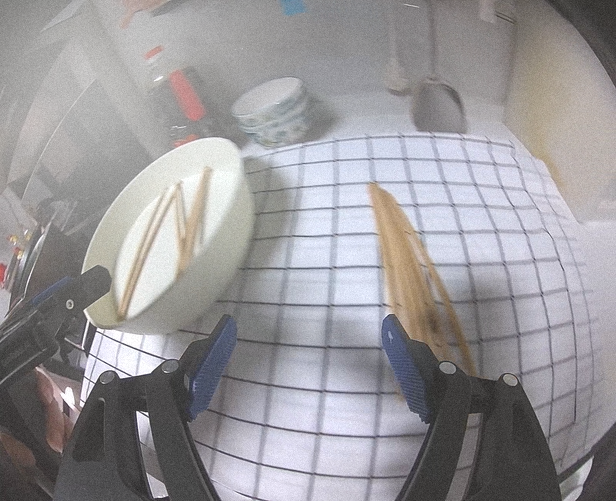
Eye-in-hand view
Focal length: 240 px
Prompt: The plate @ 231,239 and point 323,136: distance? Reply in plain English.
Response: The distance is about 25 centimetres.

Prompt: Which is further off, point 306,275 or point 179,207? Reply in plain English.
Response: That's point 179,207.

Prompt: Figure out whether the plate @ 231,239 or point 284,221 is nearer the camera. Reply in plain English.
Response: The plate @ 231,239 is the nearer one.

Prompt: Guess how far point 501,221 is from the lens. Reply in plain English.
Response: About 20 centimetres.

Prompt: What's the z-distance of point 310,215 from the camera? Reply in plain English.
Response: Looks like 27 centimetres.

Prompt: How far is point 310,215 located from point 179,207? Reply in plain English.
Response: The distance is about 19 centimetres.

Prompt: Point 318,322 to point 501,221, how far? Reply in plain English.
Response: Somewhere around 24 centimetres.

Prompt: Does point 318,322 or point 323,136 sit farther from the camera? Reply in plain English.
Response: That's point 323,136.

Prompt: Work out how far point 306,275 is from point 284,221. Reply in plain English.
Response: approx 8 centimetres

